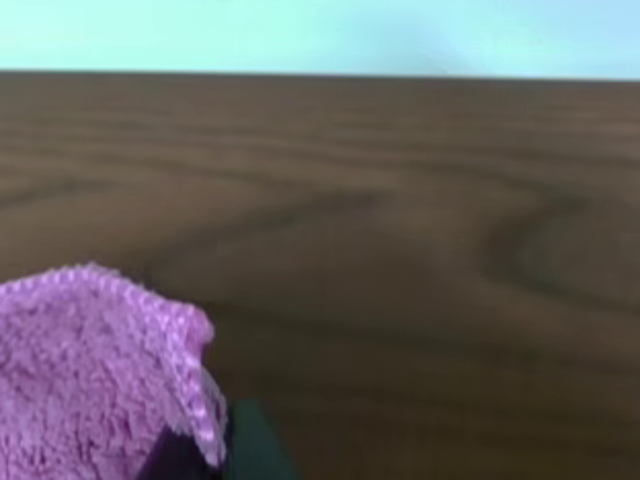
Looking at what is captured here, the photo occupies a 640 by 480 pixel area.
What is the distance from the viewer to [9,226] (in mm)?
251

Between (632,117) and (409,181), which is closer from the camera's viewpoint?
(409,181)

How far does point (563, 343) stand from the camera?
0.788 feet

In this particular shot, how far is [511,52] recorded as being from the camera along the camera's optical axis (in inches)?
12.60

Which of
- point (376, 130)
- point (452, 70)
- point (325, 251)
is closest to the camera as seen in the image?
point (325, 251)

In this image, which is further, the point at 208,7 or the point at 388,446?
the point at 208,7

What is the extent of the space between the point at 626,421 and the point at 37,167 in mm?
235

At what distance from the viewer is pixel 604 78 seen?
313 mm

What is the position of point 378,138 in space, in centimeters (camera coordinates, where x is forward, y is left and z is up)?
(28.6, -2.3, 4.3)

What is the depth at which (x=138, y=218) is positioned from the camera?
257mm

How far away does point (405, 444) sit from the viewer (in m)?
0.218

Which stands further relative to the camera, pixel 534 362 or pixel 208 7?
pixel 208 7

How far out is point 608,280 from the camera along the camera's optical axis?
0.255m

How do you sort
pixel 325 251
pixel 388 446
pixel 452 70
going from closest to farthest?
pixel 388 446, pixel 325 251, pixel 452 70

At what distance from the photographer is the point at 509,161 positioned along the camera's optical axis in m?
0.283

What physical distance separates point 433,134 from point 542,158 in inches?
1.70

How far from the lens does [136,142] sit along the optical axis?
0.278 metres

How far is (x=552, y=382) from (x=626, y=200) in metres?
0.085

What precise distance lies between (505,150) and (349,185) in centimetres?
6.6

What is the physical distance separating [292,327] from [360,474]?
0.174 feet

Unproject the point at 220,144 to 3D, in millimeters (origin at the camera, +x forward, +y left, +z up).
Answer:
(280, 43, 41)

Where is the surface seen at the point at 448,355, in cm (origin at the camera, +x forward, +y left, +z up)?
(23.5, -4.2, -3.9)

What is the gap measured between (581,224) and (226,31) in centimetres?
17.4
